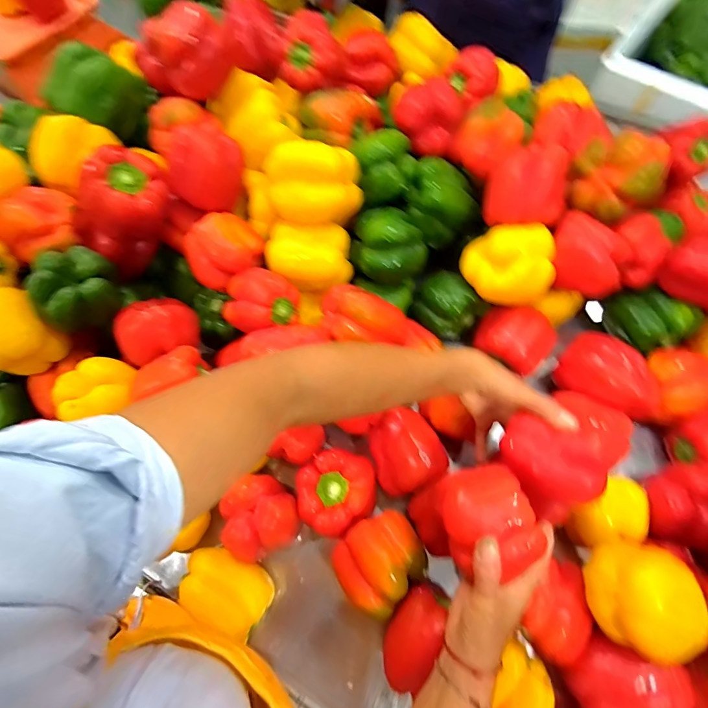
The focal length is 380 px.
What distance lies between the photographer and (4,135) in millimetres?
499

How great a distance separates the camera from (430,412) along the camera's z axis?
0.47 metres

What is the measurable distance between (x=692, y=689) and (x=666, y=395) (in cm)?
29.6

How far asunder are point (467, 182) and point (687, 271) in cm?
29.0

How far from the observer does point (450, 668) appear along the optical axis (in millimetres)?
315

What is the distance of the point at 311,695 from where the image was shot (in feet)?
1.38

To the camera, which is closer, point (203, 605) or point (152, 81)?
point (203, 605)

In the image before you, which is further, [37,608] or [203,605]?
[203,605]

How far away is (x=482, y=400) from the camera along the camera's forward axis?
15.94 inches

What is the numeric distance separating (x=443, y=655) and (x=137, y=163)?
591 mm

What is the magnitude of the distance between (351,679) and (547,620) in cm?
22.6

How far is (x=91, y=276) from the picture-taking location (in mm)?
453

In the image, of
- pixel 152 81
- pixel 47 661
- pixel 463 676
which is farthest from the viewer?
pixel 152 81

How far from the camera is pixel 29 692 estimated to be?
4.41 inches

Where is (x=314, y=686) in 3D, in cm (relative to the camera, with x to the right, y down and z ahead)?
(-4.4, 37.5, 42.5)

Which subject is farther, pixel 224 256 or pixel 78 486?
pixel 224 256

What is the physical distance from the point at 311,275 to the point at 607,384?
393 mm

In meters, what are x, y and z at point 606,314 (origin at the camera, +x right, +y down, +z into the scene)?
(0.364, -0.057, 0.543)

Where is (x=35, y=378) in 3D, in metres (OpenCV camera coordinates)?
(-0.424, 0.032, 0.503)

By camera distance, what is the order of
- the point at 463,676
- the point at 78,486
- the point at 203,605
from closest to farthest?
the point at 78,486 → the point at 463,676 → the point at 203,605

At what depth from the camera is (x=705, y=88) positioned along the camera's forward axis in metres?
0.74

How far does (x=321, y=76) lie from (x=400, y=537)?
1.937ft

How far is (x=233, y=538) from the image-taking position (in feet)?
1.37
